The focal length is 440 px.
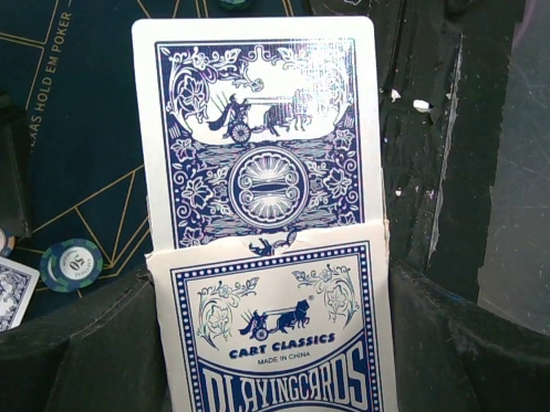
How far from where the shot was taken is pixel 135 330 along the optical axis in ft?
0.32

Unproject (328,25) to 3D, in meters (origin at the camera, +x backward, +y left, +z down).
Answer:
(-0.115, -0.014, -0.048)

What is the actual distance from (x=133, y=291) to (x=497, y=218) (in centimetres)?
40.6

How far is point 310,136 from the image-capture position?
4.56 inches

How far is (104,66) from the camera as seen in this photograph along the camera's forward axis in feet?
1.28

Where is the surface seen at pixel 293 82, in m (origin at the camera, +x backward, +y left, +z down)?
(-0.114, -0.005, -0.033)

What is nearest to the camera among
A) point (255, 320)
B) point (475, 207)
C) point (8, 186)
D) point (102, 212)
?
point (255, 320)

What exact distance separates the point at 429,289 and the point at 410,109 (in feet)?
1.16

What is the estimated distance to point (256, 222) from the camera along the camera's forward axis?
0.12m

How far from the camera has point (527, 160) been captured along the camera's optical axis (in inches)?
16.95

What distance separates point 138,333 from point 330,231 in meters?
0.05

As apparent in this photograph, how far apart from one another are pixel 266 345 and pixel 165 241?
38 millimetres

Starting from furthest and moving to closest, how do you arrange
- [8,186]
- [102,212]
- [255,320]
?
[102,212]
[8,186]
[255,320]

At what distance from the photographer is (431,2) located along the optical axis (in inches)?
17.31

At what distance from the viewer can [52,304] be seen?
14.34 inches

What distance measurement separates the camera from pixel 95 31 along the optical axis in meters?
0.39

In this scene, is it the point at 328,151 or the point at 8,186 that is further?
the point at 8,186

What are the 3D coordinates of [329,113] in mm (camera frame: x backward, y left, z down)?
(-116, -15, -25)

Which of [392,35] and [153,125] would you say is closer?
[153,125]

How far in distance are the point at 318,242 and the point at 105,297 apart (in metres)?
0.06

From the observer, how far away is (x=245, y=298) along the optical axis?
0.329 feet

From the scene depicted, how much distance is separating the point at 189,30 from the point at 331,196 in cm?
5.6

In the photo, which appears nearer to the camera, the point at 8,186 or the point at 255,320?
the point at 255,320
